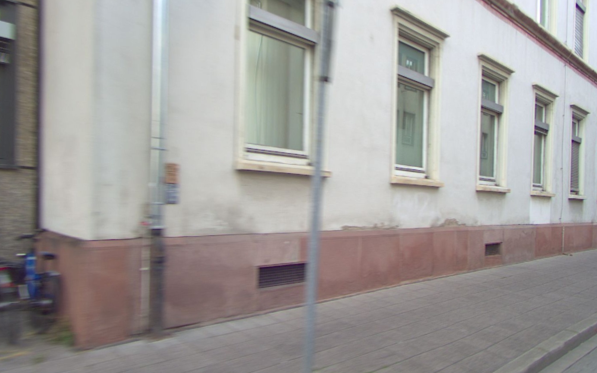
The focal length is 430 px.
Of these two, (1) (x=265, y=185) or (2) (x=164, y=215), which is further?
(1) (x=265, y=185)

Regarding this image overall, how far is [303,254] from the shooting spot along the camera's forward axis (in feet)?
18.3

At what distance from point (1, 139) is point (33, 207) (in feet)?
2.79

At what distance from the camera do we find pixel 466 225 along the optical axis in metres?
8.49

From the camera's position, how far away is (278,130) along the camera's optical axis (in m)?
6.49

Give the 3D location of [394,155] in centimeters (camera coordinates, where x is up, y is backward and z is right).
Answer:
(49, -702, 156)

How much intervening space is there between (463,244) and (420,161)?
1.81 meters

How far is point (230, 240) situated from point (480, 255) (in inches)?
242

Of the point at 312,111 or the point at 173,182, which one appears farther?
the point at 312,111

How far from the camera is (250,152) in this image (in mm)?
5362

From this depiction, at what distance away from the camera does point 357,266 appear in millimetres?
6290

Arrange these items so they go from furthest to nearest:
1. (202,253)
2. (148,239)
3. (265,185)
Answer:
1. (265,185)
2. (202,253)
3. (148,239)

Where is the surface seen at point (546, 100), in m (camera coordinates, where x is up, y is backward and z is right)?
(2.25, -11.91, 6.78)

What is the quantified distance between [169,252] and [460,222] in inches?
242

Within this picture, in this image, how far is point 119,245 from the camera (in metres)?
4.00

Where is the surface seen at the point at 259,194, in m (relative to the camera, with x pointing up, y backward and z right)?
(-0.10, -5.22, -0.47)

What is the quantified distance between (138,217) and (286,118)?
308 centimetres

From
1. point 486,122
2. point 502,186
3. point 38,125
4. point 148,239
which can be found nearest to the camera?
point 148,239

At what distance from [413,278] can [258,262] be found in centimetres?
332

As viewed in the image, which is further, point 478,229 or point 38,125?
point 478,229

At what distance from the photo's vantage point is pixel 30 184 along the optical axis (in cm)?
529

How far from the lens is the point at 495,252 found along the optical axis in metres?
9.55

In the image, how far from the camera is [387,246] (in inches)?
267
